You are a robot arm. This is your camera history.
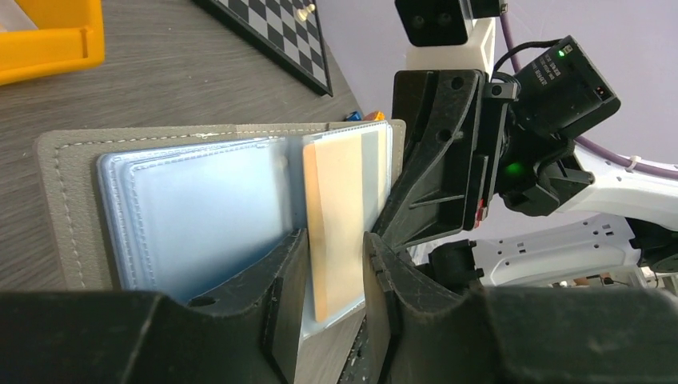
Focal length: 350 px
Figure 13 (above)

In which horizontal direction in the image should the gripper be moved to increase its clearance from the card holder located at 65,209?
Right
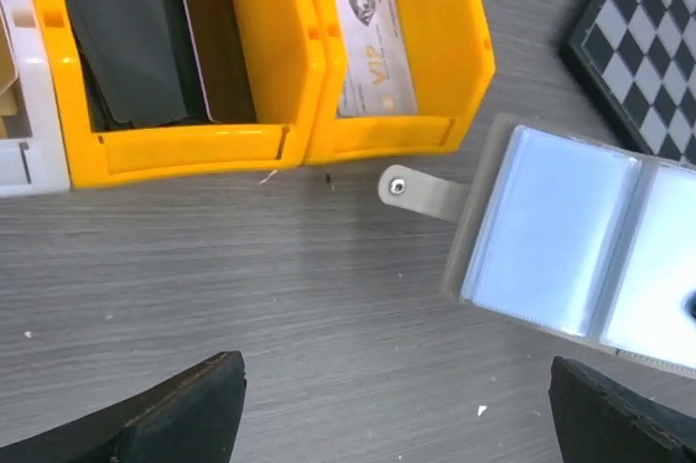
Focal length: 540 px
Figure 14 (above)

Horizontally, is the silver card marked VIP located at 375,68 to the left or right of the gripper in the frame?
Left
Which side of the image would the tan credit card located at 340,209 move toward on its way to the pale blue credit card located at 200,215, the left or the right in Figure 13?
Left
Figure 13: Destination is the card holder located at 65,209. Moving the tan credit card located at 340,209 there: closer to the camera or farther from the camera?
Closer
